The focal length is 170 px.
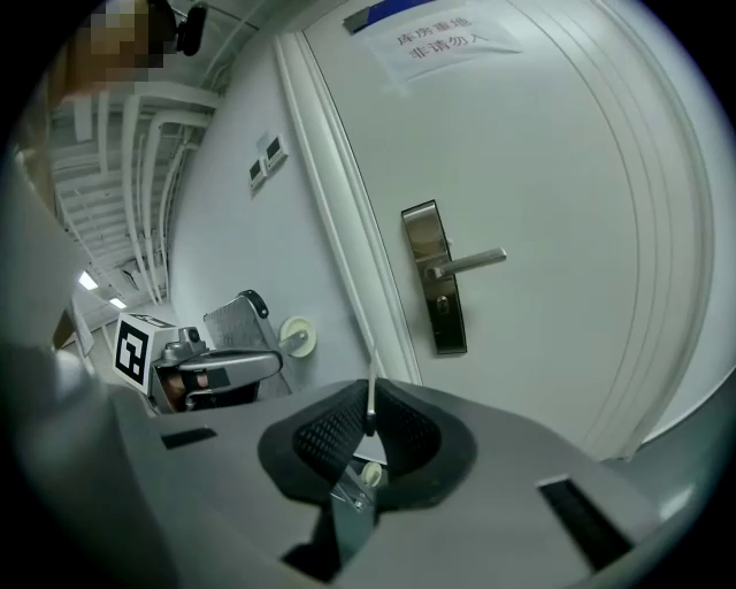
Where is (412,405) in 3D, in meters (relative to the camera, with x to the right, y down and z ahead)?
(0.018, 0.048, 0.067)

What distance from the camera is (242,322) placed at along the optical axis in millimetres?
388

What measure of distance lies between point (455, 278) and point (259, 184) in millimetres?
665

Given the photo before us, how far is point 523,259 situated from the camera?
0.258m

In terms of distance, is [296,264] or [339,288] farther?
[296,264]

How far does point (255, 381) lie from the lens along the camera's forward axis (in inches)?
5.98

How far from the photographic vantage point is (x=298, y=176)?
402 mm

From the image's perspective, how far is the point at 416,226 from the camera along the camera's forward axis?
1.051 ft

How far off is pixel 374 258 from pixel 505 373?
41.0cm

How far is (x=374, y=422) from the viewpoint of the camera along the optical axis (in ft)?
0.294

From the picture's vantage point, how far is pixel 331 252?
16.85 inches

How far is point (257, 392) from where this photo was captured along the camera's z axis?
0.178 meters

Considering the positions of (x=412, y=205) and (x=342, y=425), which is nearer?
(x=342, y=425)

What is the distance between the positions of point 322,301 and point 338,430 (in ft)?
1.466

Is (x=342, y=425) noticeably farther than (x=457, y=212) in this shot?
No

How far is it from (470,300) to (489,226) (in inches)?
5.87

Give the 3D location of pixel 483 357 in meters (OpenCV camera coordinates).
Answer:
(0.256, 0.145, 0.343)

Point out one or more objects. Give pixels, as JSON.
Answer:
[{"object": "lock plate", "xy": [436, 281]}, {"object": "paper sign", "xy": [444, 35]}, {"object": "key", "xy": [372, 389]}]
